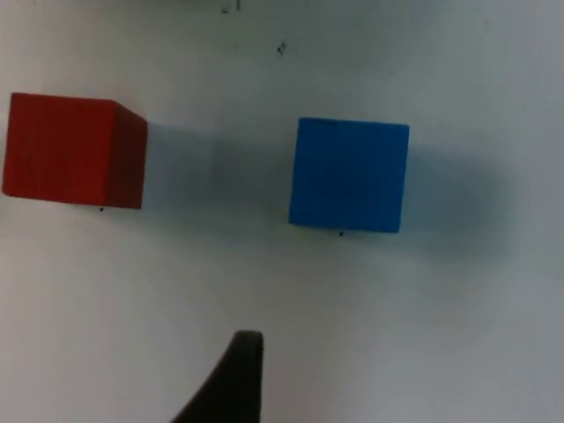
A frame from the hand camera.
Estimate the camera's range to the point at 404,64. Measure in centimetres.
It's 29.1 cm away.
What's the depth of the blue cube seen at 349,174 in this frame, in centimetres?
It's 24.1 cm away.
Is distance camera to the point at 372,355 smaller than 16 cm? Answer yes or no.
No
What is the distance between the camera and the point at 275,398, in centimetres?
The depth is 29.3 cm.
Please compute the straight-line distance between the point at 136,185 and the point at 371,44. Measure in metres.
The distance is about 0.148 m.
